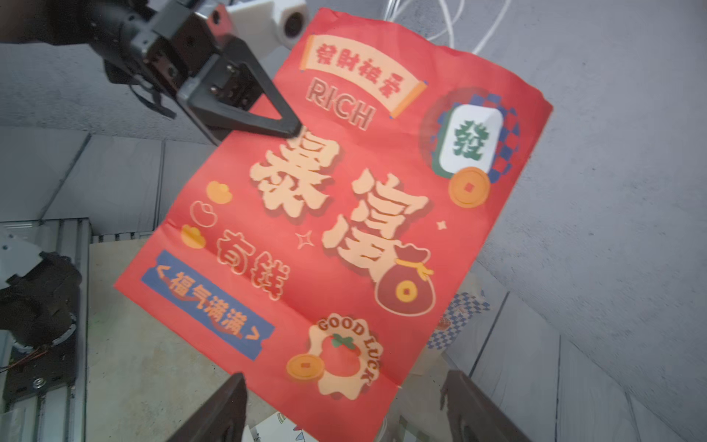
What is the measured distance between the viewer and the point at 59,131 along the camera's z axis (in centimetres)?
48.0

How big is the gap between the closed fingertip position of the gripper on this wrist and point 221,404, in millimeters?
44

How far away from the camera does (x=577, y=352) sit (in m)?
0.49

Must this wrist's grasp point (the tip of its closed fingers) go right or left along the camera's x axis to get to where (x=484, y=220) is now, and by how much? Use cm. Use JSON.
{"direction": "right", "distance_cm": 9.0}

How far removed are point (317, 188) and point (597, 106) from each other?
21.89 inches

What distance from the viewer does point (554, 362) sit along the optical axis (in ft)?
1.70

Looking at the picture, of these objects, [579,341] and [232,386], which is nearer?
[232,386]

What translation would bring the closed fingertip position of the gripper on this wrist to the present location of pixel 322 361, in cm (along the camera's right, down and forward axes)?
(-1.9, 2.8, 7.1)

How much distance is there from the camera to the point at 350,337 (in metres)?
0.17

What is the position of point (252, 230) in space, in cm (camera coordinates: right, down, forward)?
(-6.9, -0.3, 17.6)

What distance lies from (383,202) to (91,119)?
0.65 meters

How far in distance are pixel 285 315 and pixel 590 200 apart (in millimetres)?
580

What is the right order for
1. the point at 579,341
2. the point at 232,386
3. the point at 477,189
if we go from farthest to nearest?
the point at 579,341 > the point at 477,189 > the point at 232,386

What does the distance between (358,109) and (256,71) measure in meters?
0.08

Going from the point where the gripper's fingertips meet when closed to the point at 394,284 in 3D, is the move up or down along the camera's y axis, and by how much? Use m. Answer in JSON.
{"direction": "up", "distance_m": 0.020}

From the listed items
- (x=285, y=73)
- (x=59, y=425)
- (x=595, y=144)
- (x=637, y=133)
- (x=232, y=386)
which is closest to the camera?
(x=232, y=386)

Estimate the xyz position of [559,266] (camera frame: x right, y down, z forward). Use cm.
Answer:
(43.1, 5.9, 50.7)

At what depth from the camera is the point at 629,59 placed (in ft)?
1.32

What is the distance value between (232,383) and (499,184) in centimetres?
18.1

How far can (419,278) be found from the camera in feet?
0.54

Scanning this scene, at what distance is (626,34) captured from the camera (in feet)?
1.32

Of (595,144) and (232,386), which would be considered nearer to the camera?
(232,386)

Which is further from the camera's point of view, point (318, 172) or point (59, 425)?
point (59, 425)

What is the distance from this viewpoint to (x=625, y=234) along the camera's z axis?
43.0 cm

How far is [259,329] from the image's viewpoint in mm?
168

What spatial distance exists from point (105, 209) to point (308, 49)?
0.69m

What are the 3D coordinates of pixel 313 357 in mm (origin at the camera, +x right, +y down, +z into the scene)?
(-24, 76, 166)
